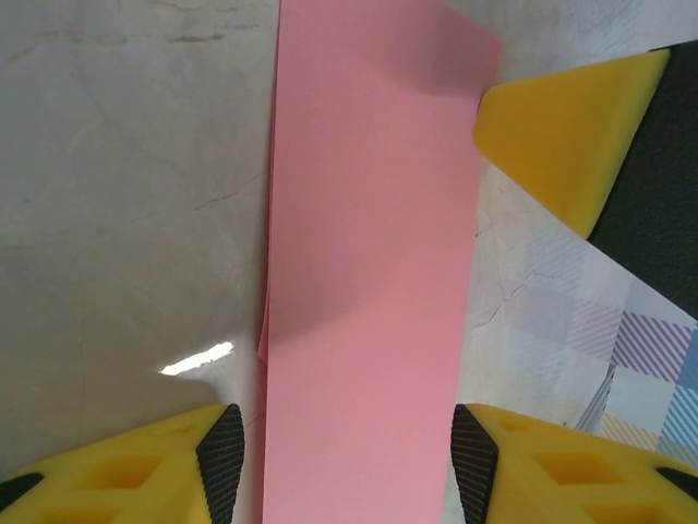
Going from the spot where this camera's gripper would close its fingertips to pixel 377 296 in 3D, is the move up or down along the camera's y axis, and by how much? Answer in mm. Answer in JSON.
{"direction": "up", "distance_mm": 25}

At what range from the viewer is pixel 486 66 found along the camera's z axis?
142 mm

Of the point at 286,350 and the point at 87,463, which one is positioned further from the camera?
the point at 286,350

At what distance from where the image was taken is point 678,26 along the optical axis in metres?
0.377

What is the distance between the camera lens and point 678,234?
0.080 m

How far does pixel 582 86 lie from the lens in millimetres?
82

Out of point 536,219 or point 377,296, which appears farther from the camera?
point 536,219

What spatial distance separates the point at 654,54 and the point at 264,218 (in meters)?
0.078

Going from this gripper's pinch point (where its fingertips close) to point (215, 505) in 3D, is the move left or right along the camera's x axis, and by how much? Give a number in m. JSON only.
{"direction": "left", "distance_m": 0.024}

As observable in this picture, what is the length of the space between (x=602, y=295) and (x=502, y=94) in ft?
1.268

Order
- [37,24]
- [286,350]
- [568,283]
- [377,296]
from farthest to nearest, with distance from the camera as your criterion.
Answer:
1. [568,283]
2. [377,296]
3. [286,350]
4. [37,24]

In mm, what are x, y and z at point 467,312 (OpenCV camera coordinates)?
(52, 21, 179)

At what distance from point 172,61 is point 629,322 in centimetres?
73.0

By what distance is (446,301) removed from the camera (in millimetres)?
161

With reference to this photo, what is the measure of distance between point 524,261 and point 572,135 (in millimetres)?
143

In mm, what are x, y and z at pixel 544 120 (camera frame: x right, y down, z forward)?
(42, -30, 89)

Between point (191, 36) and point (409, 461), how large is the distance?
164 millimetres

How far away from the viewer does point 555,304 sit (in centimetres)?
28.6

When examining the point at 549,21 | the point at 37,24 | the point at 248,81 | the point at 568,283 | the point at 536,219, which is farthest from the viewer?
the point at 568,283

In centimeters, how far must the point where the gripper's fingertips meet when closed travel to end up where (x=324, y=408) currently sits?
2.9

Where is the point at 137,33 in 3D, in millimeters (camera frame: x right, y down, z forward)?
(-31, -34, 63)

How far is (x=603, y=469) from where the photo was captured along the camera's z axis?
0.065 meters

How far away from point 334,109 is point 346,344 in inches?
2.46

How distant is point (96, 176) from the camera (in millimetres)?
64

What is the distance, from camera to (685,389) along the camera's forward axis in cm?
59.8

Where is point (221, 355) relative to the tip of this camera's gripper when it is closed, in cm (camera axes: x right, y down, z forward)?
(-2.6, -1.6, -0.3)

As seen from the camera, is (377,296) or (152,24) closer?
(152,24)
